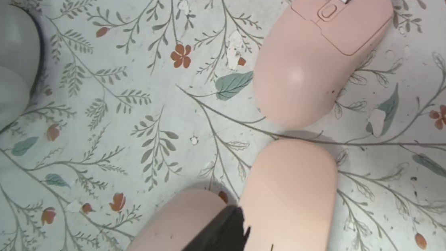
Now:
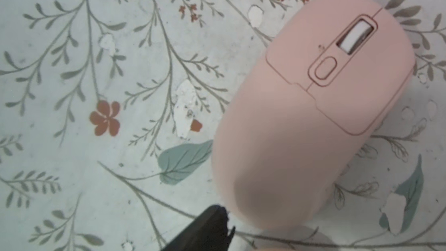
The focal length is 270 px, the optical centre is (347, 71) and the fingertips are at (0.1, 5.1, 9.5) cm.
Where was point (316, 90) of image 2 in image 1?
[322, 23]
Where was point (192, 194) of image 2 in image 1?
[237, 106]
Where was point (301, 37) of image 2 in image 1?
out of view
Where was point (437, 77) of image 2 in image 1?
[412, 29]
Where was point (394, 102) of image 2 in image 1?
[377, 37]
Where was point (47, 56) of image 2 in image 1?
[143, 15]
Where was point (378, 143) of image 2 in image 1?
[367, 75]
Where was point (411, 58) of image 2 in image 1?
[390, 10]
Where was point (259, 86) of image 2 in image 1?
[285, 23]
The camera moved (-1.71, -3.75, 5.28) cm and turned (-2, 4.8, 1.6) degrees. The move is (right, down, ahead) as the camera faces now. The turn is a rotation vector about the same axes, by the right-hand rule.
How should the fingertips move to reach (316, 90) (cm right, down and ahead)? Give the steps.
In image 1: (322, 23)
Lens distortion: small, but non-square pixels can throw off triangulation
Depth by eye ≈ 10.4 cm
Right of the camera = (x − centre x) × depth ÷ focal length = (316 − 347) × 10.4 ÷ 270 = -1.2 cm
Down from the camera = (y − centre y) × depth ÷ focal length = (90 − 71) × 10.4 ÷ 270 = 0.7 cm
Offset = (right, down, depth) − fingertips = (-1.2, 0.7, 10.4) − (0.1, 5.1, 9.5) = (-1.3, -4.4, 0.9) cm
If I closed now, would that point be between the fingertips? no
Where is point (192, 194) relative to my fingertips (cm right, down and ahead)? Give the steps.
In image 1: (237, 106)
Lens distortion: small
With the camera's turn undone = (237, 106) rotated by (2, -4.8, -1.6) degrees = (211, 101)
Disparity in y = 101 − 194 = -93 px
Pixels from centre = 101 − 71 = 30 px
Depth = (focal length × move down − pixels from centre × move ahead) ÷ disparity = (270 × (-3.75) − 30 × 5.28) ÷ (-93) = (-1012.5 − 158.4) ÷ (-93) = -1170.9 ÷ (-93) = 12.6 cm
Right of the camera ≈ -7.3 cm
Down from the camera ≈ 5.4 cm
Offset = (right, down, depth) − fingertips = (-7.3, 5.4, 12.6) − (0.1, 5.1, 9.5) = (-7.4, 0.3, 3.1) cm
If I closed now, would that point be between the fingertips? no
